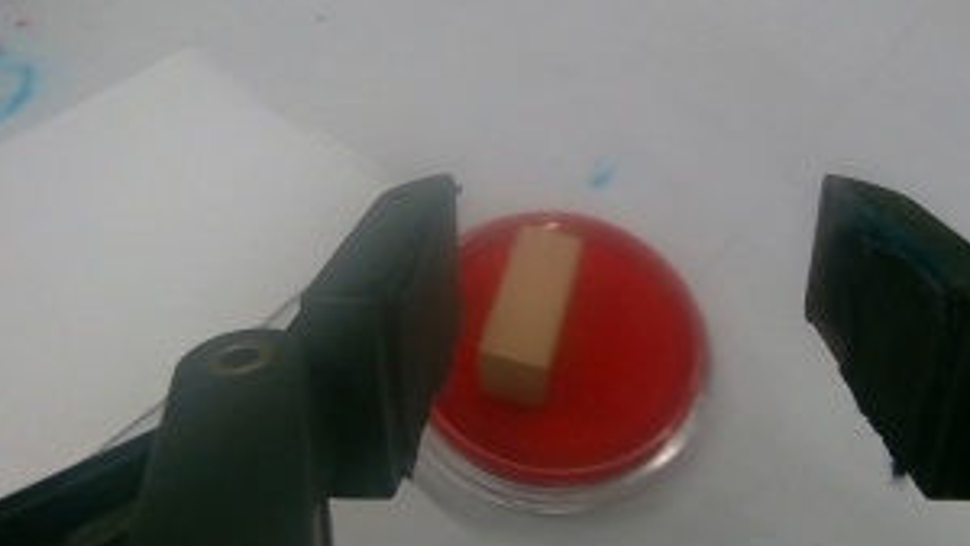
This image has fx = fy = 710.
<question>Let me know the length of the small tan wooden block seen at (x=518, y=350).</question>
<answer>about 0.039 meters</answer>
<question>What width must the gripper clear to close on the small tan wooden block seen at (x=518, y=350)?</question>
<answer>about 0.016 meters</answer>
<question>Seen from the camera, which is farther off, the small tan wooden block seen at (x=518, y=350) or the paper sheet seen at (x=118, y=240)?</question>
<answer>the paper sheet</answer>
